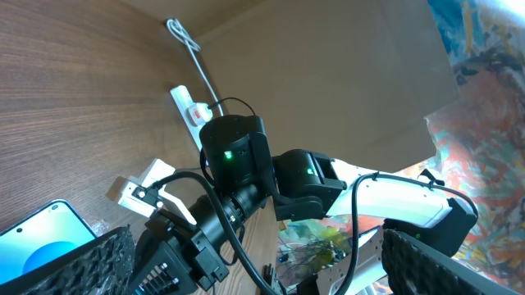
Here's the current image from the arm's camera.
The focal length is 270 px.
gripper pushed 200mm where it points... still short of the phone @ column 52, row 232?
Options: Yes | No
No
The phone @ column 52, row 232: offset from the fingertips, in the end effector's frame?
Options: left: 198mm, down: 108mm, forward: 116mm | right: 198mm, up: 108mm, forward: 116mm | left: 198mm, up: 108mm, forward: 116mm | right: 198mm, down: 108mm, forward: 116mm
left: 198mm, down: 108mm, forward: 116mm
